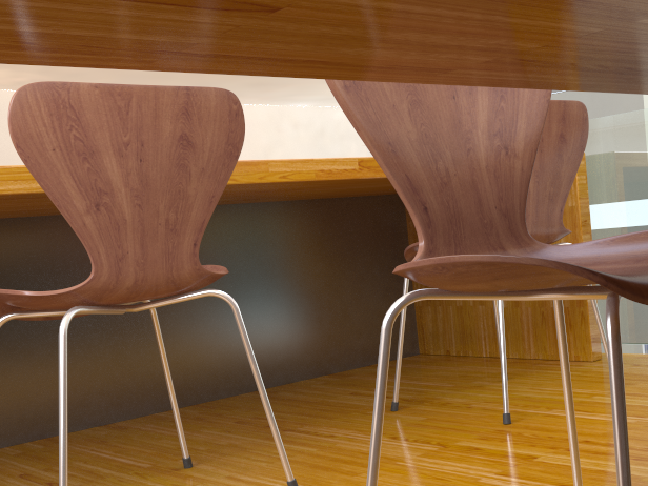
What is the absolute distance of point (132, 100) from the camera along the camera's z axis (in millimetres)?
1455

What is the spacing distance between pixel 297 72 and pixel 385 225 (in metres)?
2.43

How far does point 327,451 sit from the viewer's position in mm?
1881

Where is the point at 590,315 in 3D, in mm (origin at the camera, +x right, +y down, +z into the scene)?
(768, 206, 2630)

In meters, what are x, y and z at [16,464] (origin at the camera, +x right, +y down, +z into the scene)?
(-0.68, 0.49, 2.11)

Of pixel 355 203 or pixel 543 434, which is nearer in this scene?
pixel 543 434

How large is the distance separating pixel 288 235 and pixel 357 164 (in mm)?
803

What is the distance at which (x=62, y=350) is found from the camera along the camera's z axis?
4.59 ft

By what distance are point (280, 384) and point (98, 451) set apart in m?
0.79

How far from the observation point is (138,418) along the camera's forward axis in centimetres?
254

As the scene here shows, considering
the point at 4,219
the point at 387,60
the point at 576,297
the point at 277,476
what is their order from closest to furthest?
the point at 387,60, the point at 576,297, the point at 277,476, the point at 4,219

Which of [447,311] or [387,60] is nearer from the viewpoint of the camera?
[387,60]

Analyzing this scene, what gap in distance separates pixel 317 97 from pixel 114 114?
37.8ft

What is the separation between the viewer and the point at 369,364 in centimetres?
306

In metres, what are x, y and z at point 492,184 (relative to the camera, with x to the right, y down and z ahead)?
(0.20, -0.07, 1.12)

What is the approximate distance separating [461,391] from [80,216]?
1271mm

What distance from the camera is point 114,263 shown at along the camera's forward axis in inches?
57.6

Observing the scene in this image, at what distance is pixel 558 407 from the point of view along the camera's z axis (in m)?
2.05

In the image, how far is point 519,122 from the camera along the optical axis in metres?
1.17

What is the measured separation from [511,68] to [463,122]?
1.11 ft

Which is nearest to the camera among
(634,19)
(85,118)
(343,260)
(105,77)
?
(634,19)

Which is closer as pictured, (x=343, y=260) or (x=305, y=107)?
(x=343, y=260)

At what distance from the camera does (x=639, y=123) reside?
8.57ft
